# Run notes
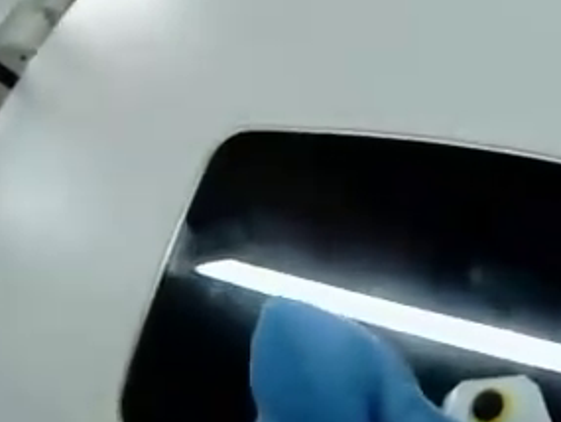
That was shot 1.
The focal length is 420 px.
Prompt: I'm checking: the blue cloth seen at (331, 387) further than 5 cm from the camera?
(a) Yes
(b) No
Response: (a) Yes

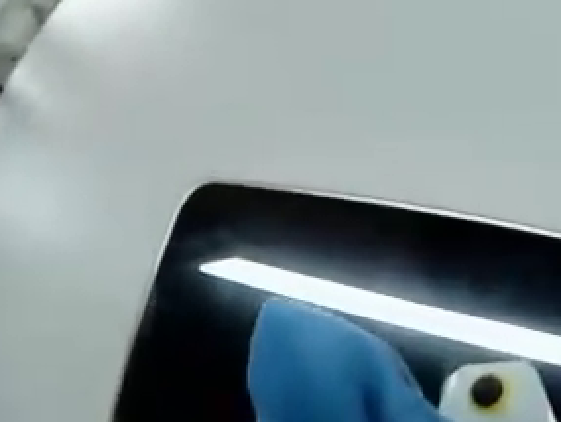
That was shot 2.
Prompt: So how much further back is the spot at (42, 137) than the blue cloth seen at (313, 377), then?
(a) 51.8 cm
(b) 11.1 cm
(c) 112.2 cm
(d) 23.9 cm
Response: (d) 23.9 cm

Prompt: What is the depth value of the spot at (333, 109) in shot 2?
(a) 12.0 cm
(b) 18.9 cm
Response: (b) 18.9 cm

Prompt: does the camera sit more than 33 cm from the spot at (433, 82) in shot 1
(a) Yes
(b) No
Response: (b) No

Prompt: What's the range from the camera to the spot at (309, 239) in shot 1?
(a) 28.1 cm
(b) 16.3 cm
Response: (b) 16.3 cm

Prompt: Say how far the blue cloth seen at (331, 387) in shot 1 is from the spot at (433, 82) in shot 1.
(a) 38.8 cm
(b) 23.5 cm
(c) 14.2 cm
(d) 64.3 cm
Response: (c) 14.2 cm

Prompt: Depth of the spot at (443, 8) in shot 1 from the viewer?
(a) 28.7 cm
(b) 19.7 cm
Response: (b) 19.7 cm

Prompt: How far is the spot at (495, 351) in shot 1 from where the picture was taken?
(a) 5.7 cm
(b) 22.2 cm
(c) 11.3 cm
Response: (c) 11.3 cm

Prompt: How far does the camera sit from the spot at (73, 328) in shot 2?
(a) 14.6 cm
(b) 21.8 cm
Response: (b) 21.8 cm

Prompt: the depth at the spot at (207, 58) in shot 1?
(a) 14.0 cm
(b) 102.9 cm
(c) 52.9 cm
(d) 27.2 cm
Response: (d) 27.2 cm

